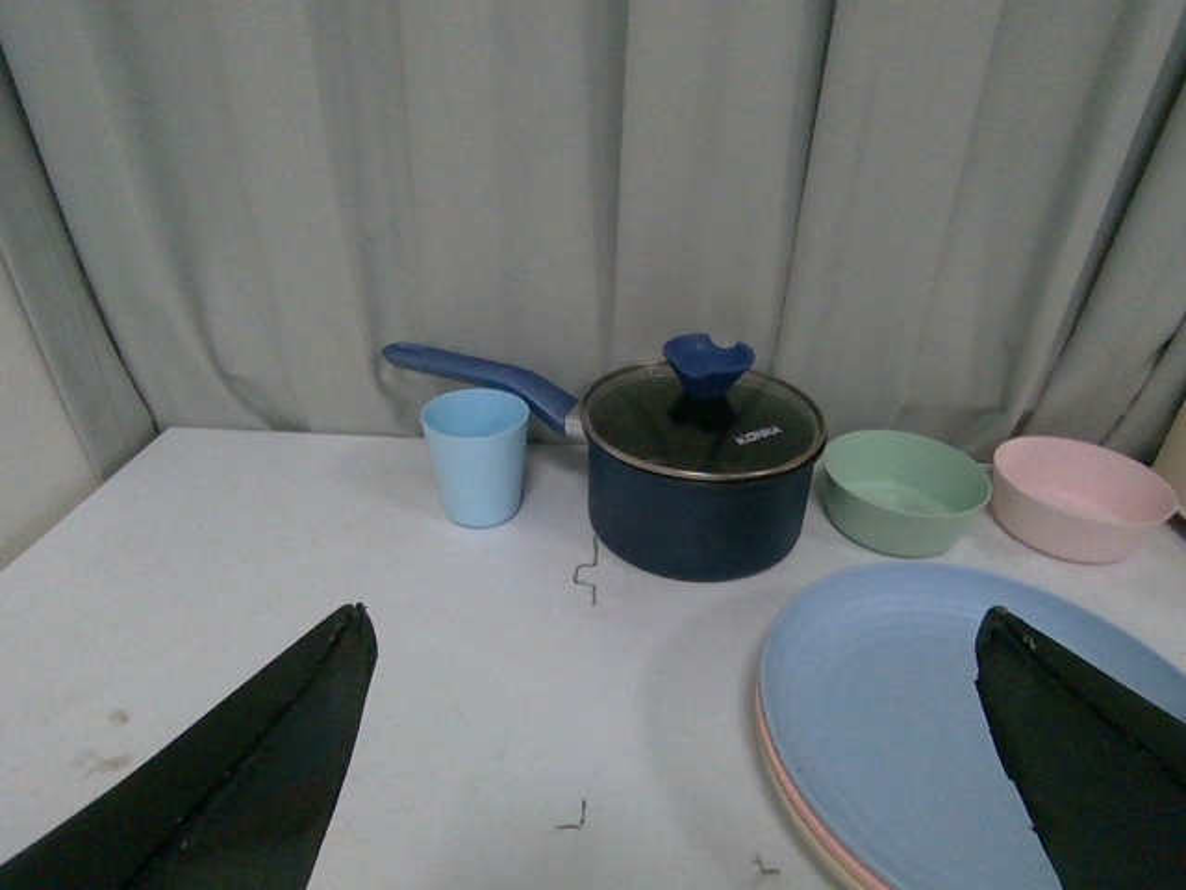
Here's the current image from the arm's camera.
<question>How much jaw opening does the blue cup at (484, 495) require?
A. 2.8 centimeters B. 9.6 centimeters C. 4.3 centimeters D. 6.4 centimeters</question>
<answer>D.</answer>
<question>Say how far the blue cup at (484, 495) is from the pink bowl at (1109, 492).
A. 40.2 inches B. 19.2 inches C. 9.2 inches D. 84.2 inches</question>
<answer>B.</answer>
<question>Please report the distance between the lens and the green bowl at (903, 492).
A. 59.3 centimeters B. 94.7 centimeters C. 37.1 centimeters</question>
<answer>A.</answer>
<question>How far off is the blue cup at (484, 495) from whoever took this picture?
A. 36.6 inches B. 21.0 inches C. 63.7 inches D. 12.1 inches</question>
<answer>B.</answer>
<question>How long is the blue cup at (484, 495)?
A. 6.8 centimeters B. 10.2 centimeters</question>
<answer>B.</answer>
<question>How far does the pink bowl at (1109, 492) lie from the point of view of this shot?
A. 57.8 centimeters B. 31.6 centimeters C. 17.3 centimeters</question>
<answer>A.</answer>
